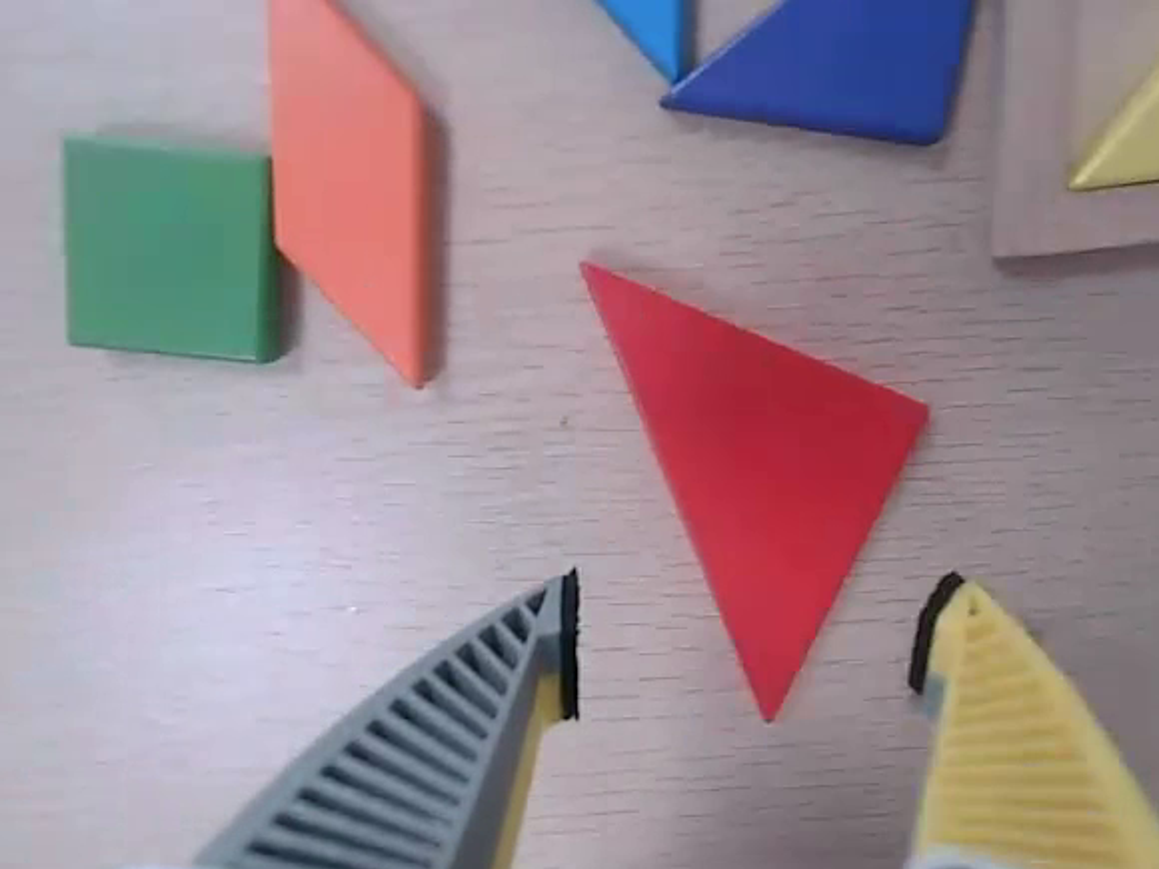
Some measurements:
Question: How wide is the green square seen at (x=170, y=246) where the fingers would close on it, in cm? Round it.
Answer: 4 cm

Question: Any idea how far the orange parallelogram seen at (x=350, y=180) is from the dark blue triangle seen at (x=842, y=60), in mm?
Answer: 84 mm

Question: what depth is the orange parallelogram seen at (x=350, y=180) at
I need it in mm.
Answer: 156 mm

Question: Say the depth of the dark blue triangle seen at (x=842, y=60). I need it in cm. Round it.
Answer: 15 cm

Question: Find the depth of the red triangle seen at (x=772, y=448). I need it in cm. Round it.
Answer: 17 cm

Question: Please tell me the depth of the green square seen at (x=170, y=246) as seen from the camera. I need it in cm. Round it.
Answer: 16 cm

